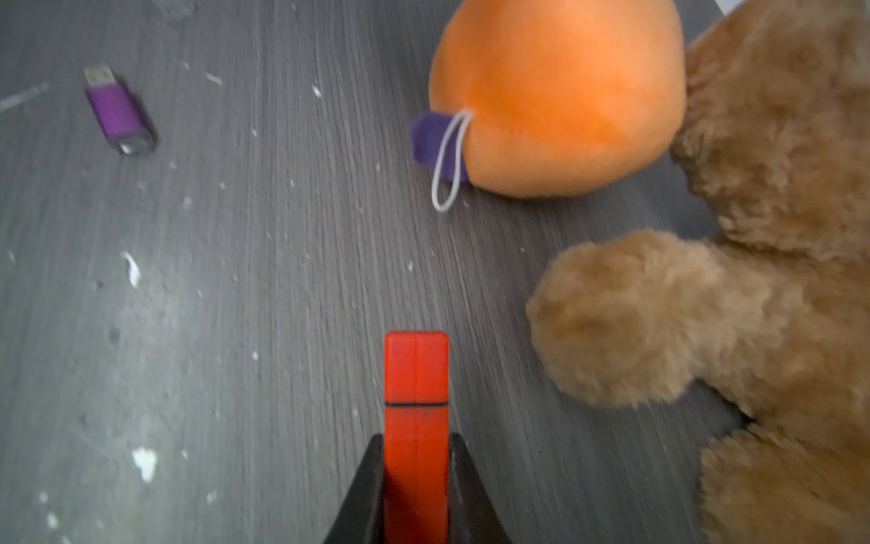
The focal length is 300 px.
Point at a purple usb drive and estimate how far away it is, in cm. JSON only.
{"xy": [122, 123], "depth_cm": 15.1}
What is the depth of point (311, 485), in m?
0.123
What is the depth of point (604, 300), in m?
0.103
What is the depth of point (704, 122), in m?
0.132
